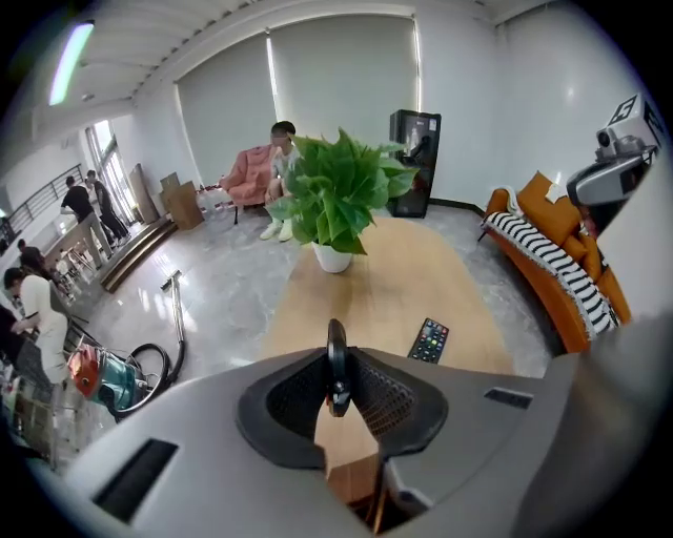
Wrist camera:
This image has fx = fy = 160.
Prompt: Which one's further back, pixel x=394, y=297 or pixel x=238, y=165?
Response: Pixel x=238, y=165 is farther.

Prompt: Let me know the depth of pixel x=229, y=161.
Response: About 74.6 inches from the camera.

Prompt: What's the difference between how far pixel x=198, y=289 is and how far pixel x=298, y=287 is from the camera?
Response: Pixel x=198, y=289 is 25.8 inches farther back.

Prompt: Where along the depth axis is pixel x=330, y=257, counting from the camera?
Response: The camera is 14.8 inches from pixel x=330, y=257.

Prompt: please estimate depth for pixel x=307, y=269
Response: Depth: 16.9 inches.

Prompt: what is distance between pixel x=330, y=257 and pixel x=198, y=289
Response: Approximately 50.3 inches.

